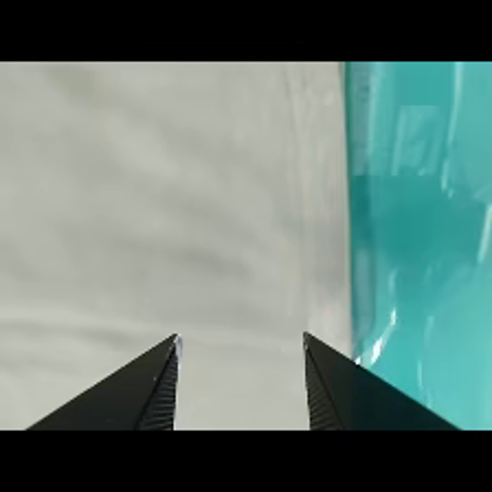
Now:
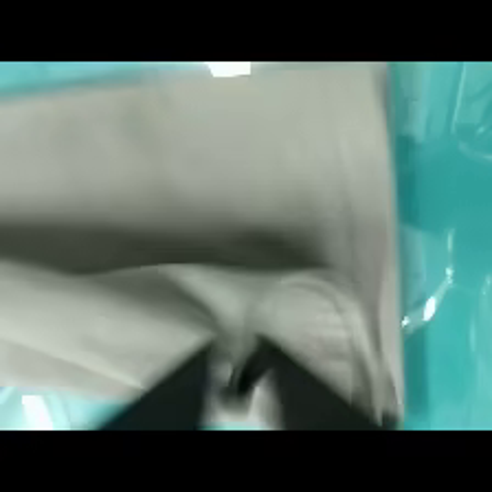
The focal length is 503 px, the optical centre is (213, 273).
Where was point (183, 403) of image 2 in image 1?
on the gripper
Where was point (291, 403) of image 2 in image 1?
on the gripper
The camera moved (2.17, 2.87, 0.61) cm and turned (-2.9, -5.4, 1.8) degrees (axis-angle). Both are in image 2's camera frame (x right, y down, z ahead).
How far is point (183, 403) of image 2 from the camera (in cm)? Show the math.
Match in image 1: it moves with the camera, so can't triangulate
Estimated depth ≈ 11.7 cm
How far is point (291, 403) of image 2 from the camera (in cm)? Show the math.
Match in image 1: it moves with the camera, so can't triangulate
Estimated depth ≈ 12.1 cm
